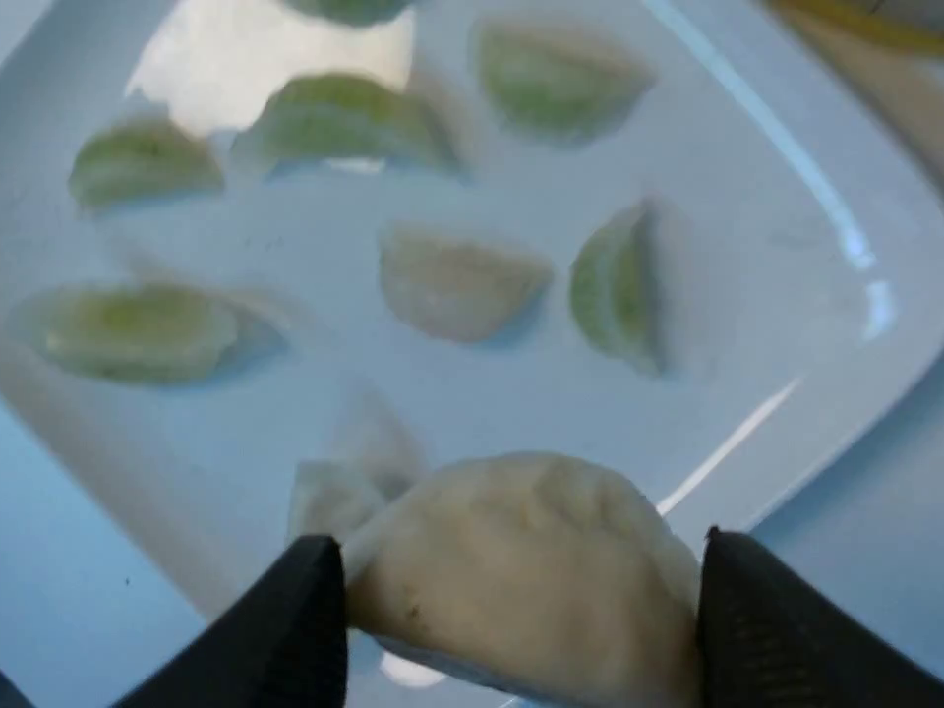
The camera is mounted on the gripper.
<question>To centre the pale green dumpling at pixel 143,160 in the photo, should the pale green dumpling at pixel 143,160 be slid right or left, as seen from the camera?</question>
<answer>right</answer>
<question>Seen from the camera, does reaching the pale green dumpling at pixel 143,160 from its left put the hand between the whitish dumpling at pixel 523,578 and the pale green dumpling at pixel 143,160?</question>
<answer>no</answer>
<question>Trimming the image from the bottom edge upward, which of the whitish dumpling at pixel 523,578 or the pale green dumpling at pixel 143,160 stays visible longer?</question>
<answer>the pale green dumpling</answer>
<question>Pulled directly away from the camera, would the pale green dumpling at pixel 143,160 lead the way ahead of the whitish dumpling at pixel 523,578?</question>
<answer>yes</answer>
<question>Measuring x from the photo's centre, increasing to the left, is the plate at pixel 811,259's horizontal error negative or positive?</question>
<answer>negative</answer>
